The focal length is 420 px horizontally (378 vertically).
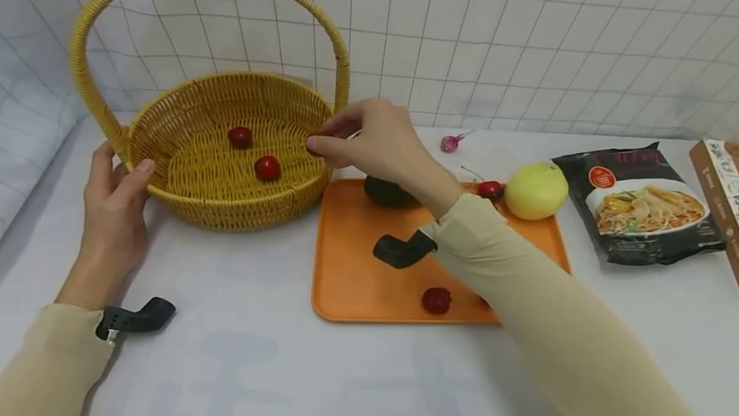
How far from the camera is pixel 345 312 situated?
18.04 inches

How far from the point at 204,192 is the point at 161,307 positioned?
17.5cm

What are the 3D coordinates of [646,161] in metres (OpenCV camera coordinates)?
(0.370, -0.069, 0.544)

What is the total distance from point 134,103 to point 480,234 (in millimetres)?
556

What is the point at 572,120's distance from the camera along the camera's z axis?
0.645 metres

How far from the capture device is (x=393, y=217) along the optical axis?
1.724 feet

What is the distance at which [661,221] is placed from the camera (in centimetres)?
50.1

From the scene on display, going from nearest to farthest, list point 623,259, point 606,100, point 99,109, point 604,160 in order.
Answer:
point 99,109, point 623,259, point 604,160, point 606,100

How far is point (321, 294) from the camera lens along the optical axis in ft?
1.535

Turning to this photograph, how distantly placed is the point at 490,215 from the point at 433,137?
1.079 feet

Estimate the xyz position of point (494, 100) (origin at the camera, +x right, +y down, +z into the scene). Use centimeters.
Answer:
(18.4, -17.5, 61.5)

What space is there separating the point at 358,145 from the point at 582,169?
0.344 m

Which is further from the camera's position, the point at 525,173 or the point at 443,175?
the point at 525,173

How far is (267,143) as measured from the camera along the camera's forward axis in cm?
61.1

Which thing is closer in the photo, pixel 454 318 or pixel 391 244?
pixel 391 244

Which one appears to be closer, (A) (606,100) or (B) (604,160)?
(B) (604,160)

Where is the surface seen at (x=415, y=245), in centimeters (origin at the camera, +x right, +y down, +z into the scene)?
(4.3, 3.9, 38.6)

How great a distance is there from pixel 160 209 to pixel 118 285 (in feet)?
0.411

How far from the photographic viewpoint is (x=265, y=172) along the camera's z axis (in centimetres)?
55.8

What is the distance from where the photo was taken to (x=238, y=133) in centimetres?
59.3

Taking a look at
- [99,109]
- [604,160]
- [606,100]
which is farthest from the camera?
[606,100]

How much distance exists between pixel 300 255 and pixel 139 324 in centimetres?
17.9

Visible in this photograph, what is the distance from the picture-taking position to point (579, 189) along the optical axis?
558 mm
